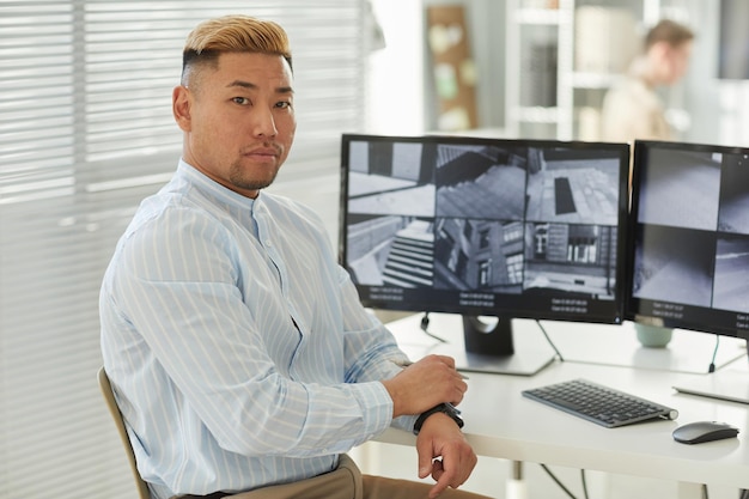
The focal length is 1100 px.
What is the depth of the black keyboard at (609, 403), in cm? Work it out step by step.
Opposite edges: (522, 393), (677, 415)
Actual size ≈ 29.8 cm
Apparent size = sqrt((677 - 522)^2 + (415 - 393)^2) = 157 px
Depth = focal length * actual size / apparent size = 1100 * 29.8 / 157 = 208.8 cm
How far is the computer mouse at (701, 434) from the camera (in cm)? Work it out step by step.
Opposite edges: (673, 438), (737, 428)
Actual size ≈ 11.4 cm
Apparent size = sqrt((737 - 673)^2 + (438 - 428)^2) = 65 px
Depth = focal length * actual size / apparent size = 1100 * 11.4 / 65 = 192.9 cm
